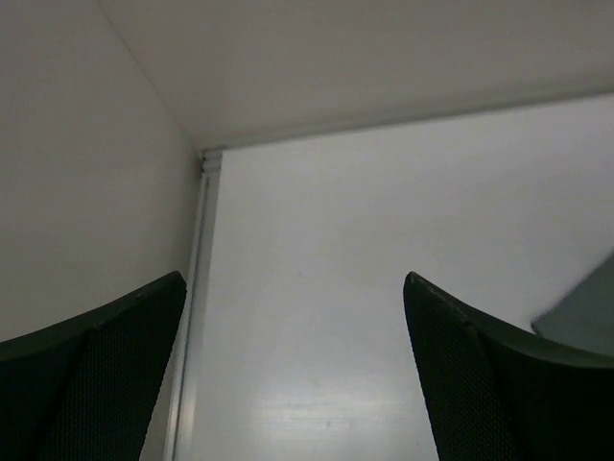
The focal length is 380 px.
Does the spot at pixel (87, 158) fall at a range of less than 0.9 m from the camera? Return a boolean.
true

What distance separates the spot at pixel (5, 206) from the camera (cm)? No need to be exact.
35 cm

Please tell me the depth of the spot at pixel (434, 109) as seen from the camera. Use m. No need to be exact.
0.71 m

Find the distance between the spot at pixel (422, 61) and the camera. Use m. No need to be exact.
0.62 m

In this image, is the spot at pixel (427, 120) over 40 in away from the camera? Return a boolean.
false

